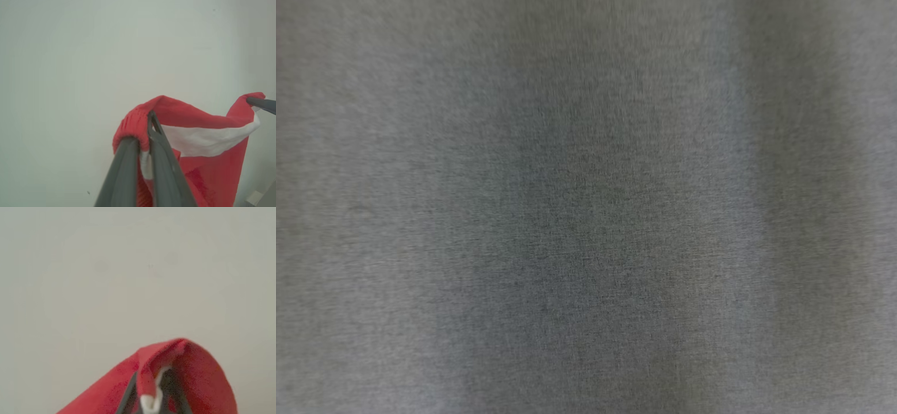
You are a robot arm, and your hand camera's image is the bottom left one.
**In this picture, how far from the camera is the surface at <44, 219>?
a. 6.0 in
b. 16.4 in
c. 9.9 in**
b. 16.4 in

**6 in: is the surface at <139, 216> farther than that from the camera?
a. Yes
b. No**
a. Yes

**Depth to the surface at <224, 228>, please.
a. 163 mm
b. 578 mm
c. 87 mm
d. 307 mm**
d. 307 mm

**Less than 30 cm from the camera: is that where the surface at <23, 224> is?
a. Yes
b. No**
b. No

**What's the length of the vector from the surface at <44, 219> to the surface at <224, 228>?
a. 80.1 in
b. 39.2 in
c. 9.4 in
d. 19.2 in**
c. 9.4 in

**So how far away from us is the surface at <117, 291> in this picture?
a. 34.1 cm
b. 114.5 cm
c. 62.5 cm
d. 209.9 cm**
a. 34.1 cm

